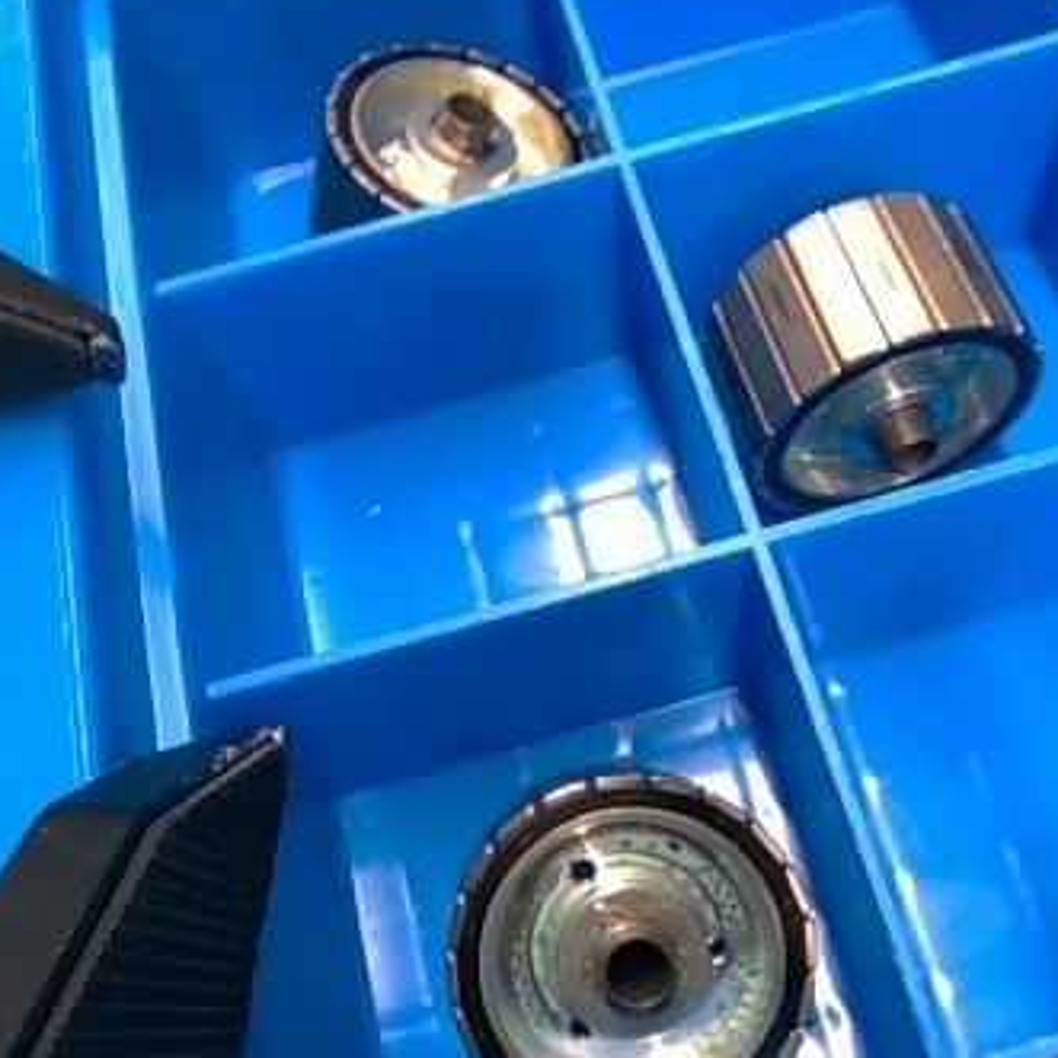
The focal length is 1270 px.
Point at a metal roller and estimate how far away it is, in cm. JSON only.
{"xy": [433, 126], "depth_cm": 15.5}
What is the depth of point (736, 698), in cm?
14.5
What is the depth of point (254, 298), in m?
0.143
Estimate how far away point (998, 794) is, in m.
0.142
